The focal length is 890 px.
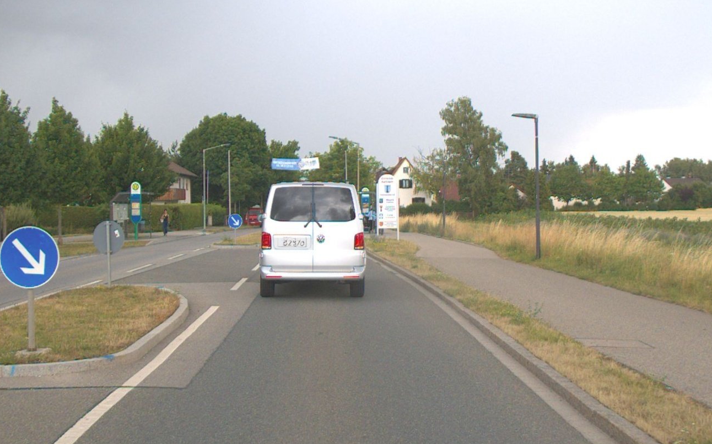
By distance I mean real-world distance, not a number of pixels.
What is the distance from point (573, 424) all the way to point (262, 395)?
253 centimetres

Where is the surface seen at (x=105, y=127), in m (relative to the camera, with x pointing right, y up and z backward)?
(-15.17, 5.45, -53.51)

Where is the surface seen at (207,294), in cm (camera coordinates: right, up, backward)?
(-273, -126, -1630)

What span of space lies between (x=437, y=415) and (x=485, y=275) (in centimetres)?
1389

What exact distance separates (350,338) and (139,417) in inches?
176

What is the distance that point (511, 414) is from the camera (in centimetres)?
689

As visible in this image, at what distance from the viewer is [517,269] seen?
76.3 ft

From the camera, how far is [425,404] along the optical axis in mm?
7188

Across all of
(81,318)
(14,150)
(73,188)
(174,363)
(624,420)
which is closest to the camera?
(624,420)

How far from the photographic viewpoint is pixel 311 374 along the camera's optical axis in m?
8.41

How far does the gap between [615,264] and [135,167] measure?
3668 centimetres

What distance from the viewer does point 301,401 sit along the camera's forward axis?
712 cm

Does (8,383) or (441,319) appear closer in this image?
(8,383)

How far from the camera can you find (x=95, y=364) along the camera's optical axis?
27.8 feet

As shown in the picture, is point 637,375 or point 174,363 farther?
point 174,363

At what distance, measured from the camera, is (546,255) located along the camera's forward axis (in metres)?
25.8

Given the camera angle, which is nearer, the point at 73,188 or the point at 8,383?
the point at 8,383

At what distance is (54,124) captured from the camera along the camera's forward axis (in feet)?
141

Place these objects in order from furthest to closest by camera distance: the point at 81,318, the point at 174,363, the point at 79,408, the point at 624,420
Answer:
the point at 81,318
the point at 174,363
the point at 79,408
the point at 624,420

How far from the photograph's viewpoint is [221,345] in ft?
33.9

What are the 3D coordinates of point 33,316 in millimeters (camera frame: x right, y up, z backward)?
(-4445, -1248, -12209)

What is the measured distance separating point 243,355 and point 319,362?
3.10 feet

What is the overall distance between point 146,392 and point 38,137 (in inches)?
1504
